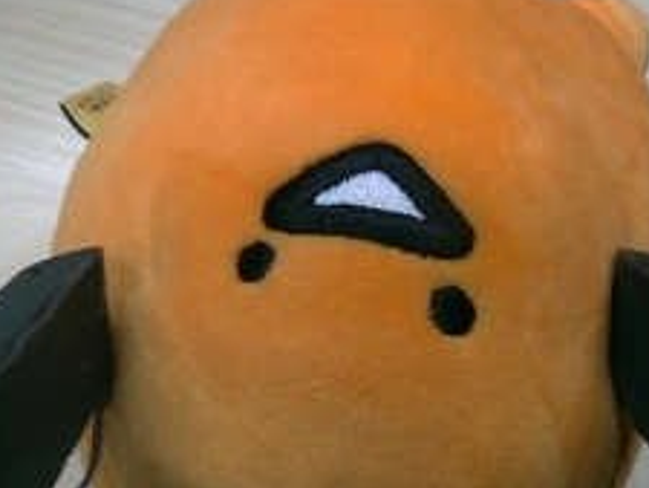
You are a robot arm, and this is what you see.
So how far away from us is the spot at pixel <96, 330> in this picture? approx. 0.084 meters
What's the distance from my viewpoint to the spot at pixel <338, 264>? approx. 0.081 meters
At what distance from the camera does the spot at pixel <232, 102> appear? approx. 0.086 meters
